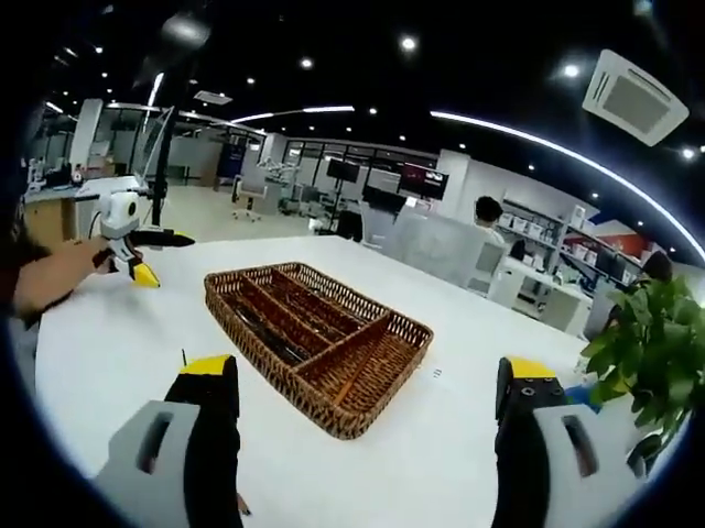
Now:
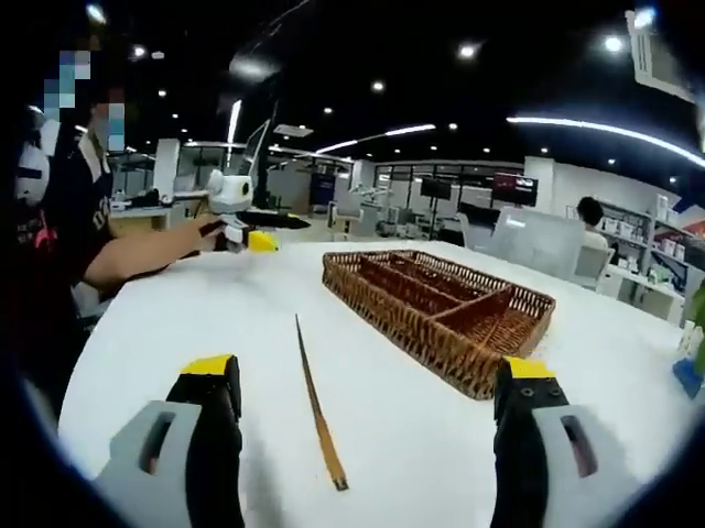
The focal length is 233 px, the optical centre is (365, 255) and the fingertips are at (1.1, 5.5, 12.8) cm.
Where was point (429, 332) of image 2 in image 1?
[293, 382]
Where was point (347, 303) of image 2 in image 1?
[227, 333]
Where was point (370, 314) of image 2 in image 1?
[247, 348]
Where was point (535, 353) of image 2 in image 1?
[408, 384]
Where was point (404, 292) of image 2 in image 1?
[280, 321]
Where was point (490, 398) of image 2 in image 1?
[354, 438]
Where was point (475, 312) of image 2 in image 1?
[346, 347]
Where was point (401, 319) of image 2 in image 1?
[270, 364]
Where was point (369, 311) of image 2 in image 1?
[246, 345]
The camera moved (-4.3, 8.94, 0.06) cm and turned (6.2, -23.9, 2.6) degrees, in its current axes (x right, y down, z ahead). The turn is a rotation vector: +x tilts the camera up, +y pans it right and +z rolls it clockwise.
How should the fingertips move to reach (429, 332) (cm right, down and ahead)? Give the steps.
Same point in image 1: (293, 382)
Lens distortion: too large to triangulate
Depth by eye ≈ 21.5 cm
Right of the camera ≈ 6.3 cm
Down from the camera ≈ 7.6 cm
Offset = (right, down, depth) − fingertips = (6.3, 7.6, 21.5) − (1.1, 5.5, 12.8) = (5.2, 2.1, 8.7) cm
Is that point where the fingertips would close? no
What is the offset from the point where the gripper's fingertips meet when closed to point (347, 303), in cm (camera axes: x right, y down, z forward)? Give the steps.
Same point in image 1: (227, 333)
Lens distortion: too large to triangulate
Depth by eye ≈ 34.4 cm
Right of the camera = (x − centre x) × depth / focal length = (347 − 365) × 34.4 / 233 = -2.7 cm
Down from the camera = (y − centre y) × depth / focal length = (303 − 255) × 34.4 / 233 = 7.1 cm
Offset = (right, down, depth) − fingertips = (-2.7, 7.1, 34.4) − (1.1, 5.5, 12.8) = (-3.8, 1.6, 21.6) cm
Is that point where the fingertips would close? no
